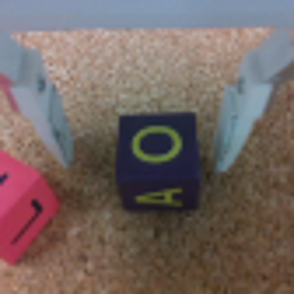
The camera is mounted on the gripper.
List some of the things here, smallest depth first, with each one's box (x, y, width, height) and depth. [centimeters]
dark purple letter block: [116, 112, 84, 98]; 15.5 cm
red letter block: [0, 150, 60, 112]; 15.5 cm

